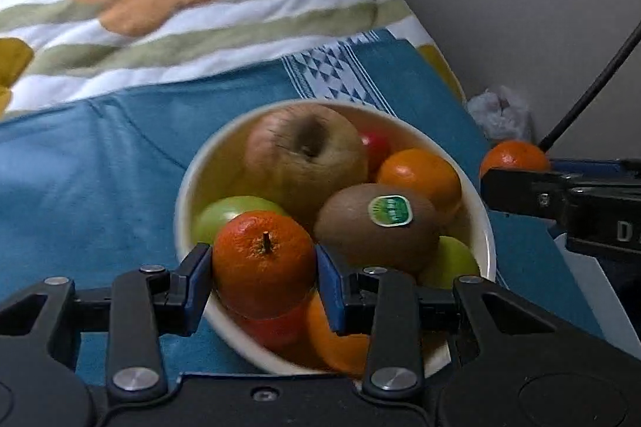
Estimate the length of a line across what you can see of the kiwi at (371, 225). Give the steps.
Real size ≈ 6.5 cm
Edge pixels: (317, 218), (439, 235)
Size in the image = √((439 − 317)² + (235 − 218)²) = 123 px
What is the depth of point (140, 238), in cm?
26.7
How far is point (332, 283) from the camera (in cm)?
11.5
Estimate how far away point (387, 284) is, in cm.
9.9
